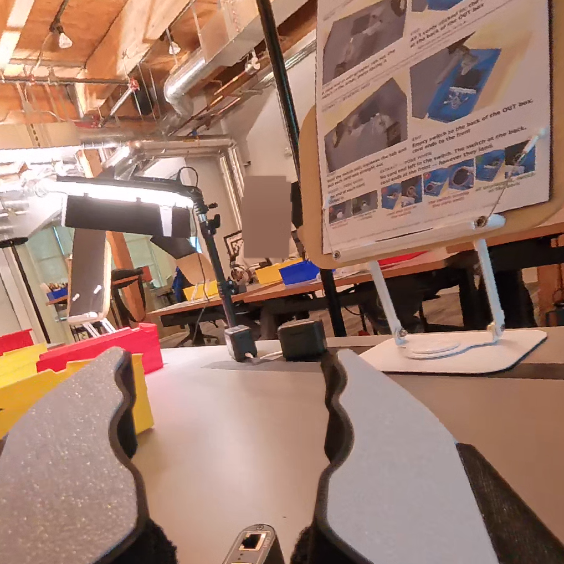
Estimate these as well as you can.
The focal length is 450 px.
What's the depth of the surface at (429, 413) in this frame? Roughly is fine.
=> Roughly 4 in
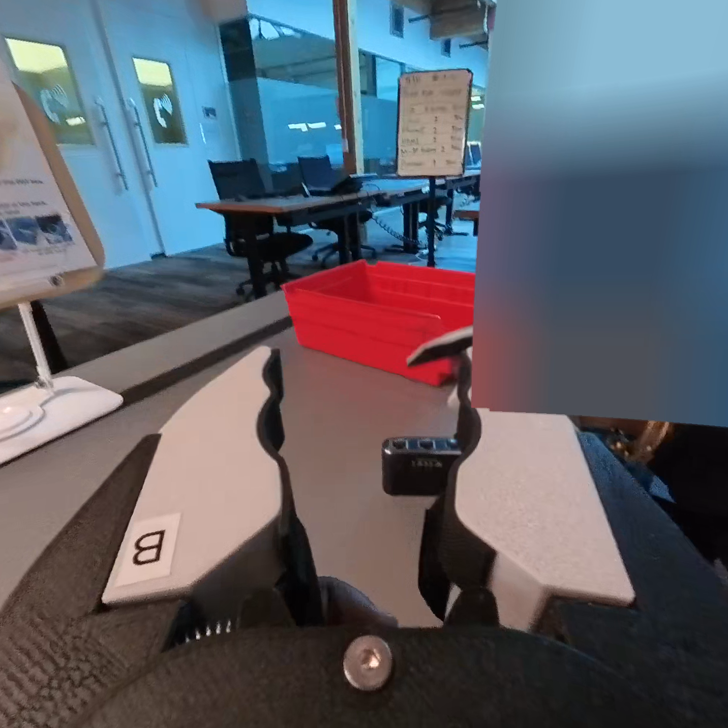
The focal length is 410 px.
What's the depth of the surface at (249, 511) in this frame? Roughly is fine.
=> Roughly 3 in
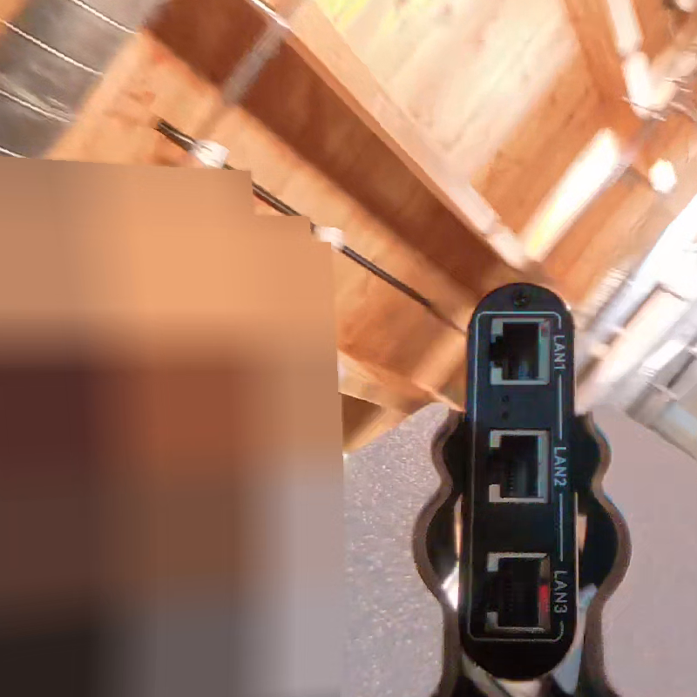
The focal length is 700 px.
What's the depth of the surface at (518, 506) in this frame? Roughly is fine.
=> Roughly 5 in
